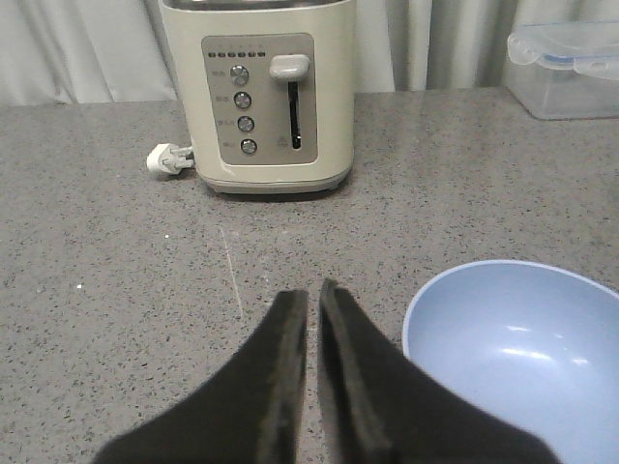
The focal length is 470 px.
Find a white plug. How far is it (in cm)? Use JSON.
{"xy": [166, 159], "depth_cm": 46.3}
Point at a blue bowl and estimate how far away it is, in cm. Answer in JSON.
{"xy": [518, 335], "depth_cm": 29.5}
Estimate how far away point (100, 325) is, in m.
0.330
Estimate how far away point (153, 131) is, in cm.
56.5
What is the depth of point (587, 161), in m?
0.473
